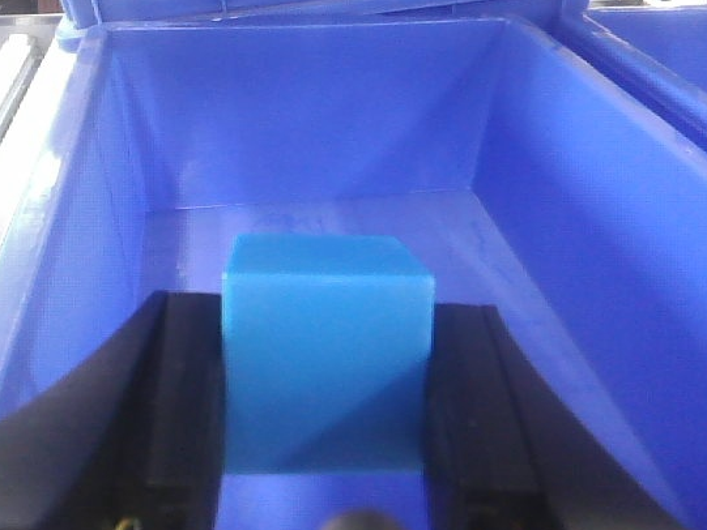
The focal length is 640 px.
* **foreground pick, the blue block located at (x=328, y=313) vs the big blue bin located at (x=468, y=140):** blue block
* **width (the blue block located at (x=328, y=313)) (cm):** 3.2
